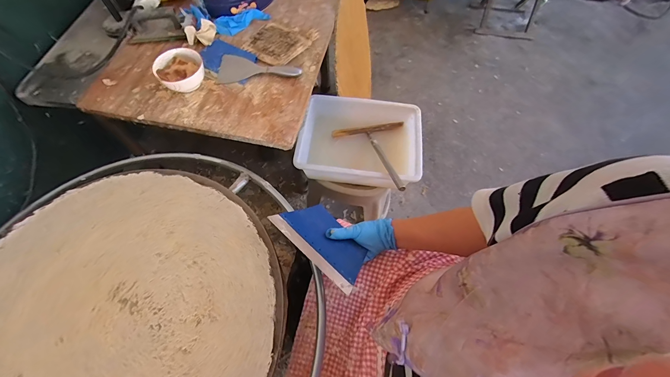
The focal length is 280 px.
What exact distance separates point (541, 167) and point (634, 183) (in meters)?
1.323

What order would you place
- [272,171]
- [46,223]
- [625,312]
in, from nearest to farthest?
[625,312]
[46,223]
[272,171]

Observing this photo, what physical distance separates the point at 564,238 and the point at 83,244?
0.725m

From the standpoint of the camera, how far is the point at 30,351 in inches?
18.25

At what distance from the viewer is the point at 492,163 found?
4.300 ft

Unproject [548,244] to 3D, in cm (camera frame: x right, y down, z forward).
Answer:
(14.5, 3.8, 19.3)

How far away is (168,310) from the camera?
1.610 feet

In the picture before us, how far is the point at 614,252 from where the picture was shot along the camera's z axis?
16.3 centimetres

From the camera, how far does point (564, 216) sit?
0.637 ft

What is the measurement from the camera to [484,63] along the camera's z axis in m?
1.601

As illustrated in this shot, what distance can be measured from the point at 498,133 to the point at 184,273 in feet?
4.768

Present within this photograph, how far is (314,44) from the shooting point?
84.0cm

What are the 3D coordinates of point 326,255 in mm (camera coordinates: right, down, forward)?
(-16, 122, 519)

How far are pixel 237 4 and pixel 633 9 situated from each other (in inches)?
91.72

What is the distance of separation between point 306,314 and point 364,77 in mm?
1094

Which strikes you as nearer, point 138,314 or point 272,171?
point 138,314

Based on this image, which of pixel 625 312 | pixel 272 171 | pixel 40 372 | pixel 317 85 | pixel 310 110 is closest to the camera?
pixel 625 312

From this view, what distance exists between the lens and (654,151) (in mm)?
1347

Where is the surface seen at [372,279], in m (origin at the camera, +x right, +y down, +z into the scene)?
(0.076, 0.183, 0.577)

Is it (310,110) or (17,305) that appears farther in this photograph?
(310,110)

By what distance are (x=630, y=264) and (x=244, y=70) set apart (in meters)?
0.822

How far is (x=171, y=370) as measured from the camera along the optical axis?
452 mm
